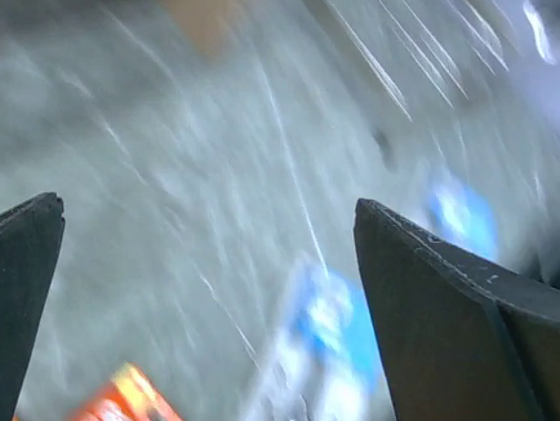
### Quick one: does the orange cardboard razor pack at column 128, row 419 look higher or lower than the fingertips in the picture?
lower

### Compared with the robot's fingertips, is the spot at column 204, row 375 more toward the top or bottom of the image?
bottom

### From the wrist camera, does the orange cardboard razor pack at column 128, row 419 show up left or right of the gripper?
left

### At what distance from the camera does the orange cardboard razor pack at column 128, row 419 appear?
35.9 cm

